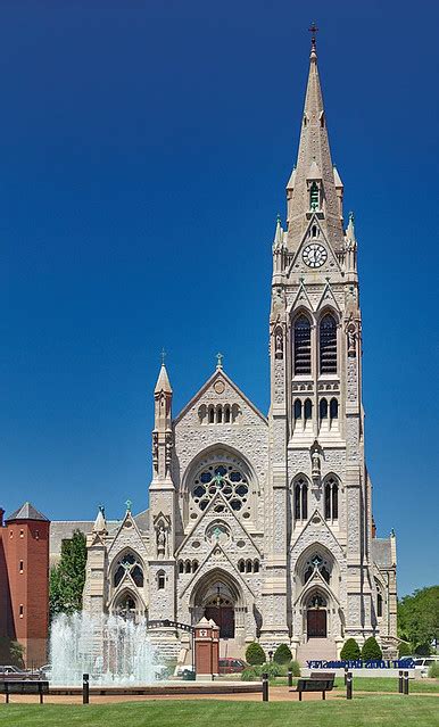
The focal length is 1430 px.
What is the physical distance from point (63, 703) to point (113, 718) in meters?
6.39

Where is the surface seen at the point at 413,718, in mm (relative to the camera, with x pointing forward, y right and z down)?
(39808, 5406, 9894)

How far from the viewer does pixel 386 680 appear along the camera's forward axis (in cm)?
6893

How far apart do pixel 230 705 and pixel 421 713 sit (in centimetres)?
640

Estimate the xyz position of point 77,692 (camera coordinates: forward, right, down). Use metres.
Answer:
(50.93, -5.05, 11.73)

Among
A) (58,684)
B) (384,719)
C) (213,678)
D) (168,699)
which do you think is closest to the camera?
(384,719)

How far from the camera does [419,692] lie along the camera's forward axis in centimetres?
5490

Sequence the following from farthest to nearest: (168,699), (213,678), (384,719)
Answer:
(213,678) → (168,699) → (384,719)

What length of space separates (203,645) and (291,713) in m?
34.2

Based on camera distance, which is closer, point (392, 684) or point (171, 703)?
point (171, 703)

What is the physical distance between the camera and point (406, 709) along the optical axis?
4312cm

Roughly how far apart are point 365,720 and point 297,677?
35183 millimetres

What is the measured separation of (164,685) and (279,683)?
897 cm

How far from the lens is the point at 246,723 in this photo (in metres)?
38.6

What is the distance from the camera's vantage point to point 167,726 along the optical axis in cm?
3784

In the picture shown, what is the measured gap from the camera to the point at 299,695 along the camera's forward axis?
4928 centimetres

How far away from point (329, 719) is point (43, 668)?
4240 cm

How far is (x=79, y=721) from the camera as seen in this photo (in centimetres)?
3890

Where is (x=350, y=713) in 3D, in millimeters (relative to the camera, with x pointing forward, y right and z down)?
(41214, 3791, 10112)

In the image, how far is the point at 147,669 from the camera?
2950 inches

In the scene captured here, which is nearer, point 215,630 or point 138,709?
point 138,709

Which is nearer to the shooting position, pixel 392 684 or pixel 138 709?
pixel 138 709

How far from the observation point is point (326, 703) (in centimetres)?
4556
